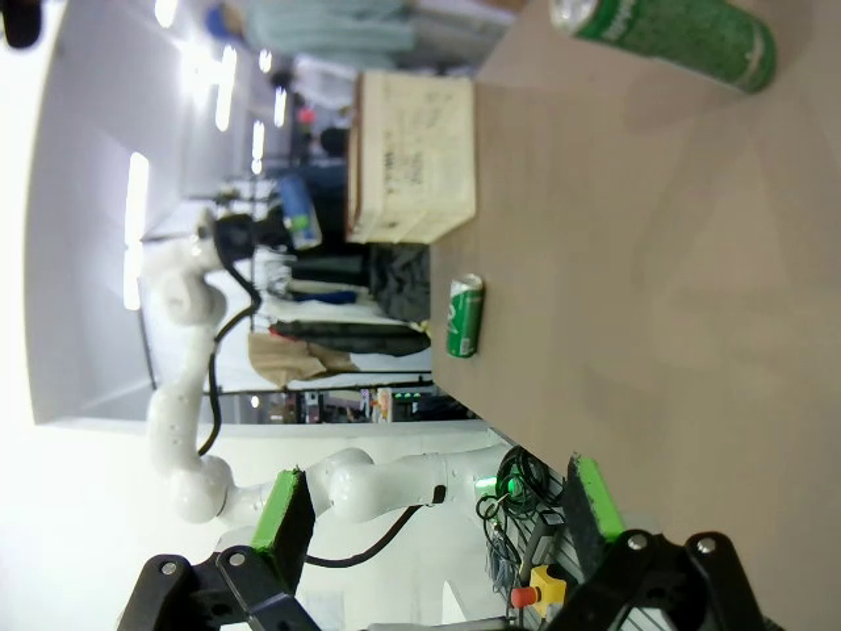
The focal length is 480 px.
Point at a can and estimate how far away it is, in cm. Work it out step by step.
Position in the image: (468, 288)
Edge pixels: (463, 357), (467, 275)
Span in pixels = sqrt((467 - 463)^2 + (357 - 275)^2) = 82 px
Actual span: about 13.9 cm
Depth = focal length * actual span / span in pixels = 480 * 13.9 / 82 = 81.4 cm
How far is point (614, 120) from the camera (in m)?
0.385
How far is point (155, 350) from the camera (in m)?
2.253
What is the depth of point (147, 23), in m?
2.390
